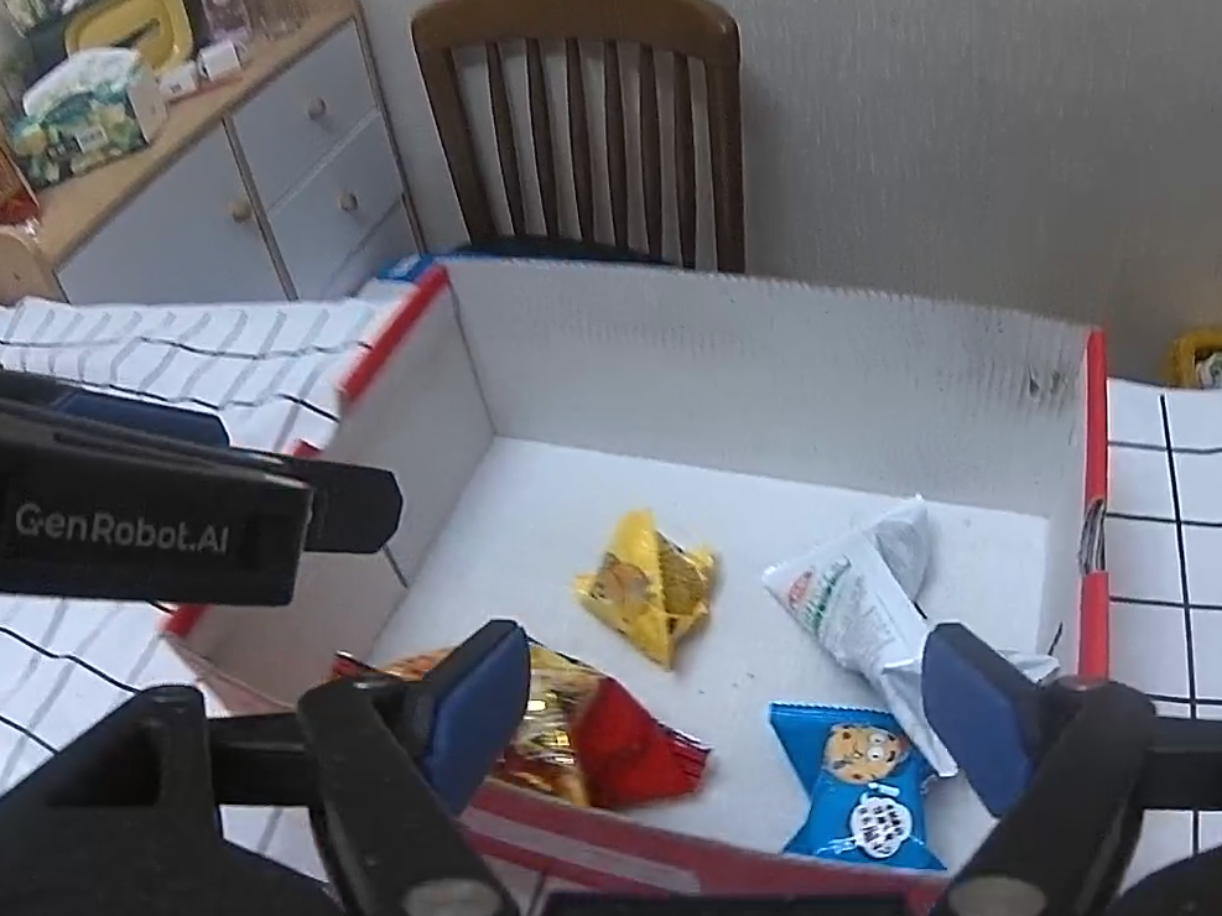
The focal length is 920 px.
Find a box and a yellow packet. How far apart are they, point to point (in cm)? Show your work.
Box: pixel (533, 404), depth ≈ 42.6 cm
Yellow packet: pixel (649, 588), depth ≈ 33.9 cm
Offset across the image ≈ 9.4 cm
Depth offset = 42.6 - 33.9 = 8.7 cm
Straight-line distance = √(offset across the image² + depth offset²) = √(9.4² + 8.7²) = 12.8 cm
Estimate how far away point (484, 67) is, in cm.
106.9
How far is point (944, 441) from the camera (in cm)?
37.3
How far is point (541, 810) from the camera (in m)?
0.215
